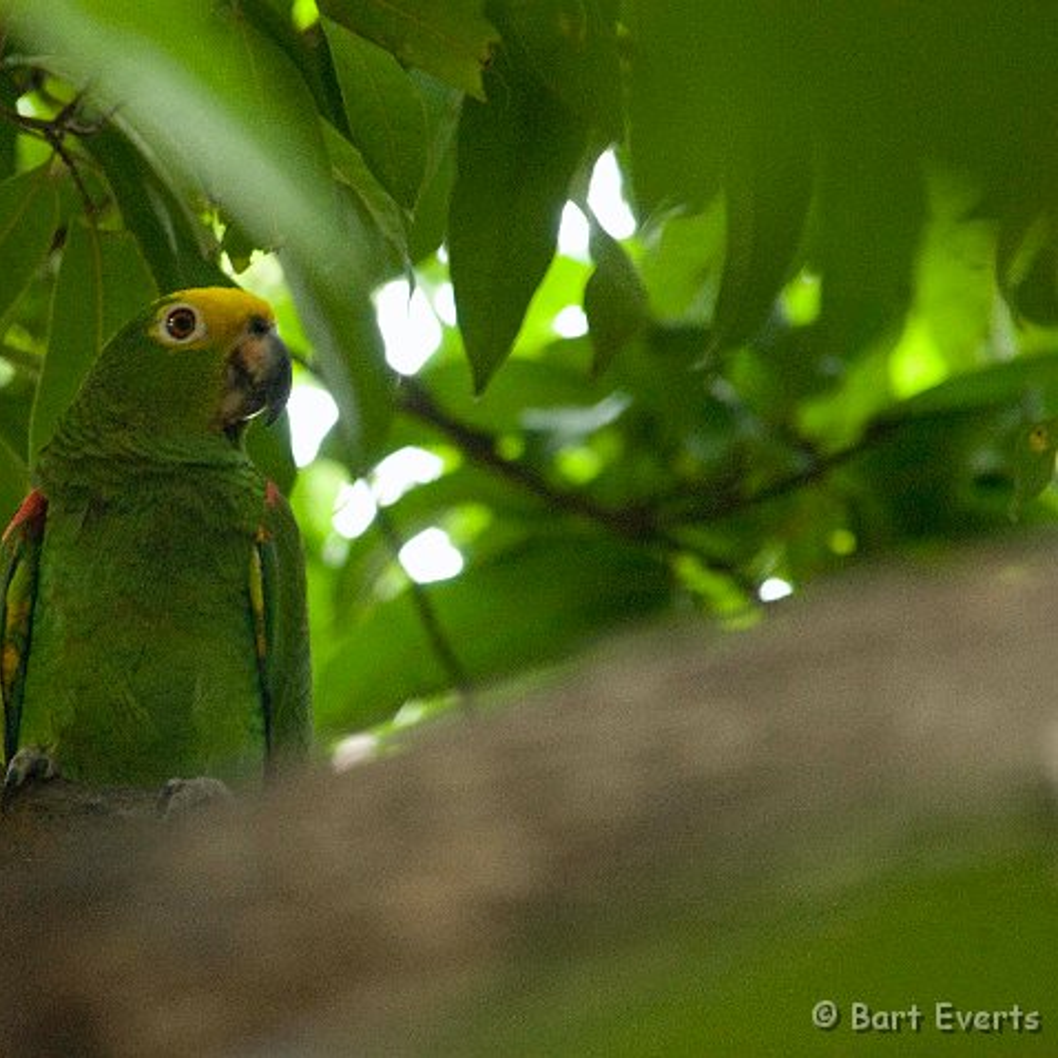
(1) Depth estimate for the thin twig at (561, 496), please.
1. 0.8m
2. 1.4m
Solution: 2
